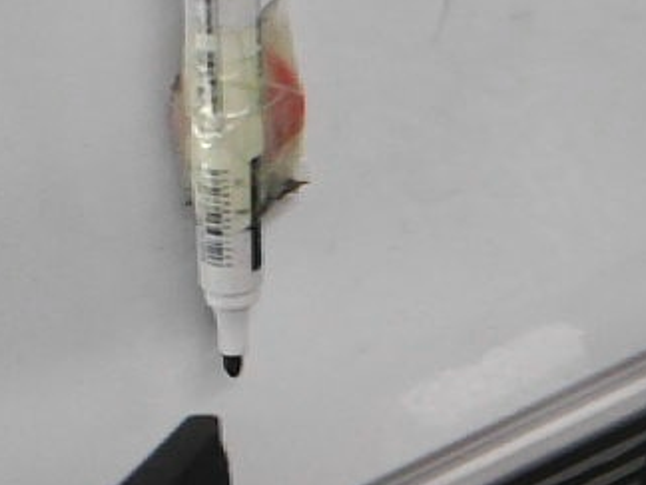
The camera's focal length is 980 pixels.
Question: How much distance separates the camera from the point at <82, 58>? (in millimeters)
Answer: 219 mm or so.

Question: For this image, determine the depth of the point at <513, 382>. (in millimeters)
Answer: Roughly 286 mm.

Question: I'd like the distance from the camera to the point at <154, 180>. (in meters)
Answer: Depth: 0.234 m.

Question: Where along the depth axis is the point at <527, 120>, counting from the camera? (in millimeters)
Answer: Somewhere near 250 mm.

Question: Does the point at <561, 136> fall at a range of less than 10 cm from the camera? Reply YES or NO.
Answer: NO

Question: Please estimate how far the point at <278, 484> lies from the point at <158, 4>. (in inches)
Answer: Close to 5.4 in.

